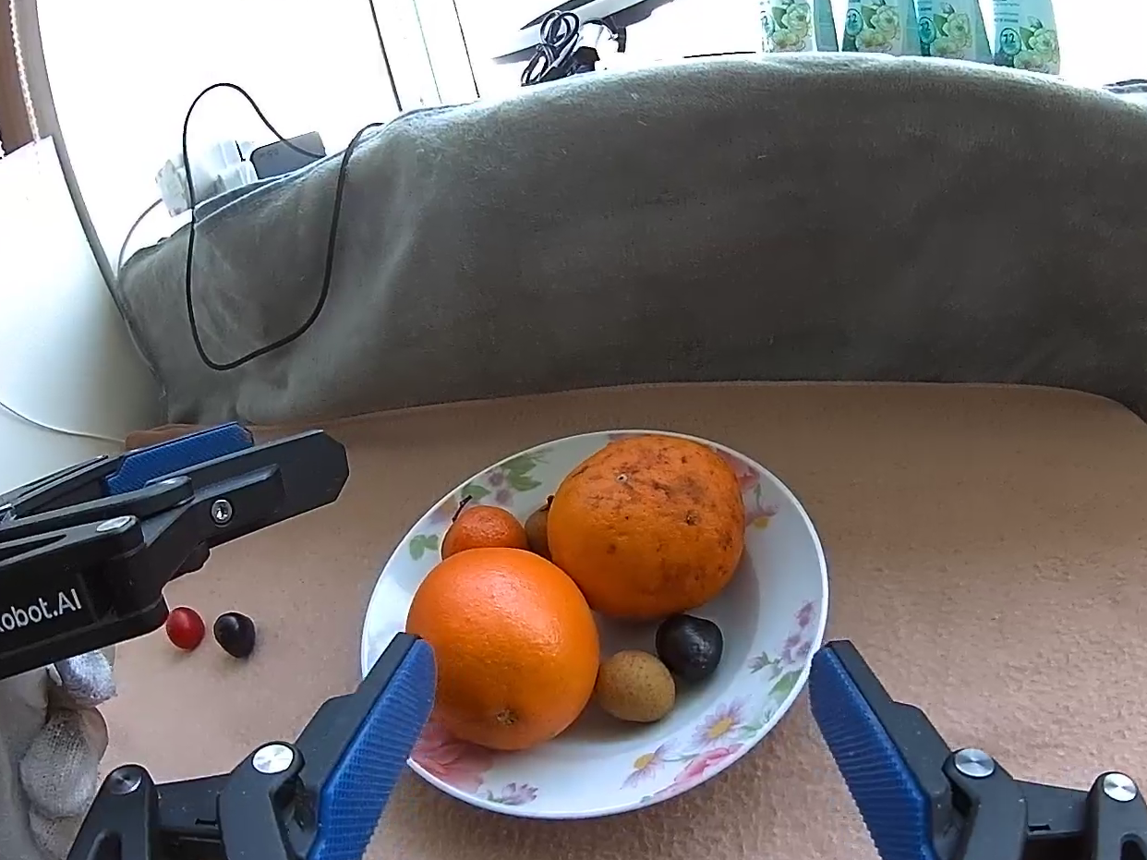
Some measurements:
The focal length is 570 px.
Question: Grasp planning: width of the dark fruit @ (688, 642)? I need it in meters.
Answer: About 0.023 m.

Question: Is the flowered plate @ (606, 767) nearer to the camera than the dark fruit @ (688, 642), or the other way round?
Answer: The flowered plate.

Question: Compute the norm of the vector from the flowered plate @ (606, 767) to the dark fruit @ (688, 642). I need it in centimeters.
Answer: About 5.1 cm.

